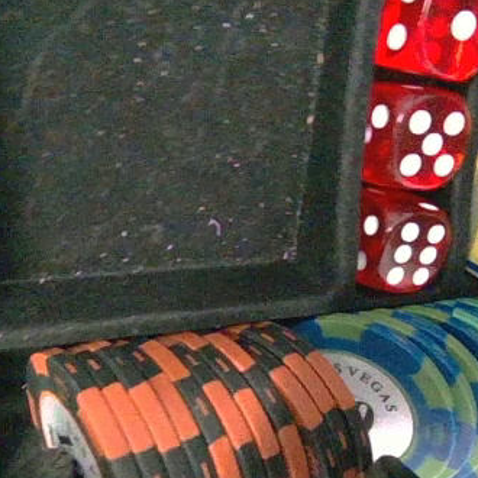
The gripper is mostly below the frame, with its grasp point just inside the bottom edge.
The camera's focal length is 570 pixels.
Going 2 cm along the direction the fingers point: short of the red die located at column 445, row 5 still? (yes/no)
yes
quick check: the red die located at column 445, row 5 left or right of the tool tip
right
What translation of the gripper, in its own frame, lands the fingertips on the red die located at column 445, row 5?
right by 3.7 cm, up by 7.1 cm, forward by 3.7 cm
